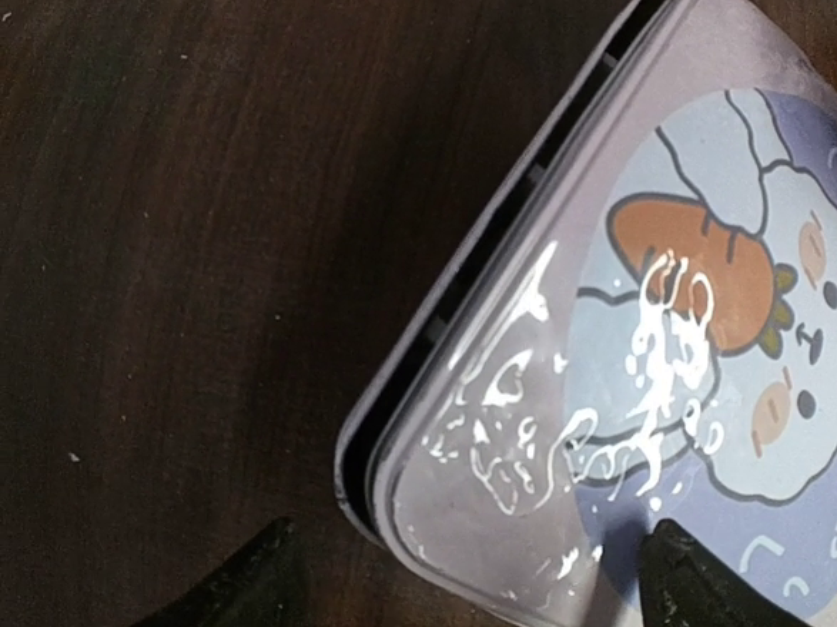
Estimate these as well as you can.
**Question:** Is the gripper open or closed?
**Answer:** The gripper is open.

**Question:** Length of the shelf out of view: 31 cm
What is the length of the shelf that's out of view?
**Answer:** 31 cm

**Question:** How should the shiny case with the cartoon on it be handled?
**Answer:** Grip it gently by its edges.

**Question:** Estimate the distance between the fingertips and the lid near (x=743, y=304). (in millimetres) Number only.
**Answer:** 82

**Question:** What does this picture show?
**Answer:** A pale, glossy case with rounded corners and a cartoon animal holding a carrot on it lies on a dark wooden surface, with dark gripper tips at the bottom edge.

